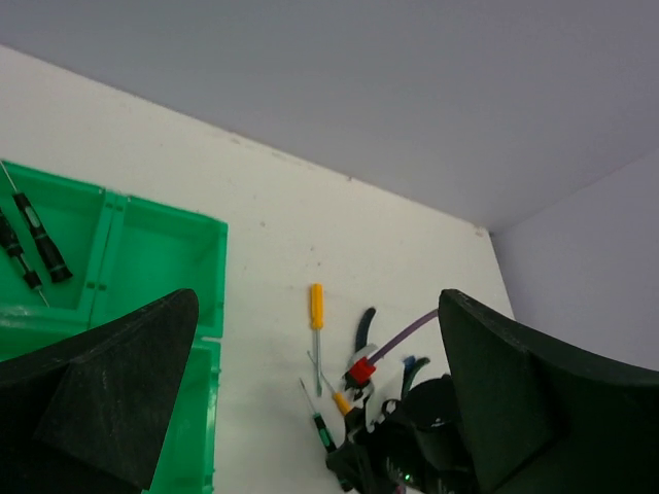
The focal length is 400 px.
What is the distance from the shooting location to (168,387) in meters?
0.124

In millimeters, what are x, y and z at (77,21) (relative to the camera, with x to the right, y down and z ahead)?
(-303, -275, 472)

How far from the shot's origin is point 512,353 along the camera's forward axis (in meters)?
0.089

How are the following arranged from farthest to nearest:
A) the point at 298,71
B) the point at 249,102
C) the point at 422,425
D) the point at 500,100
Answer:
the point at 500,100 > the point at 249,102 > the point at 298,71 > the point at 422,425

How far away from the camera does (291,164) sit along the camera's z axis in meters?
0.698

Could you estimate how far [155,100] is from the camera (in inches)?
22.84

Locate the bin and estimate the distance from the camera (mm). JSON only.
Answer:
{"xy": [154, 257], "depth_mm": 480}

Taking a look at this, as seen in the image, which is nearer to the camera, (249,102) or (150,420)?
(150,420)

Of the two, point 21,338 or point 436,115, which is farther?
point 436,115

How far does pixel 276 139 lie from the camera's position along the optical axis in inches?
26.49

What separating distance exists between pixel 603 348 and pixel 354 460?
0.619 metres

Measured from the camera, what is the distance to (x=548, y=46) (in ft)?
1.864

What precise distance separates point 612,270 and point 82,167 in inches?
37.02

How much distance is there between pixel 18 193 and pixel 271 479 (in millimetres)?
399

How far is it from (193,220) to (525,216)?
81.3cm

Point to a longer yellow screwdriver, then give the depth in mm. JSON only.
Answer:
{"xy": [317, 309], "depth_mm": 576}

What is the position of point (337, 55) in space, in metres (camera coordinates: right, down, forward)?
(0.007, -0.270, 0.548)

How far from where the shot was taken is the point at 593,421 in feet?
0.201

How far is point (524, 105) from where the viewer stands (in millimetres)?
662
